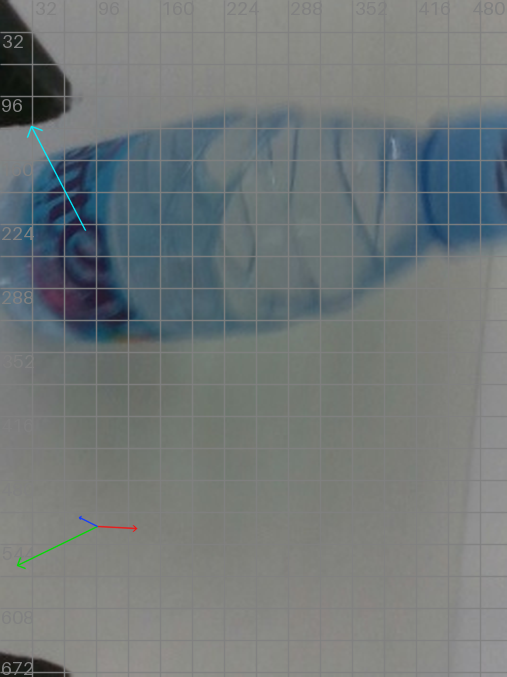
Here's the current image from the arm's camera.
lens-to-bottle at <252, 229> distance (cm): 21.8
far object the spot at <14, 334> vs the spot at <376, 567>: spot at <376, 567>
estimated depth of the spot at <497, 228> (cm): 19.6
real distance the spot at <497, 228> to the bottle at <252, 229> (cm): 6.0
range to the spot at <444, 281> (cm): 55.2
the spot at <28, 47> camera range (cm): 10.0
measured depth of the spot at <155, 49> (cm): 33.9
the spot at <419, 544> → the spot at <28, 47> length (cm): 47.0
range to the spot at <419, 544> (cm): 52.4
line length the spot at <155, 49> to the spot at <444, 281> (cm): 27.8
